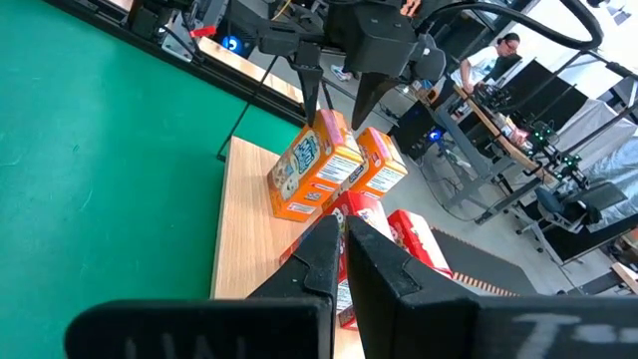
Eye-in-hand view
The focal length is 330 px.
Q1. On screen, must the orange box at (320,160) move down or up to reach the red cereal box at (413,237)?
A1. down

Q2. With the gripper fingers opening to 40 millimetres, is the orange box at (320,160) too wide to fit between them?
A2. yep

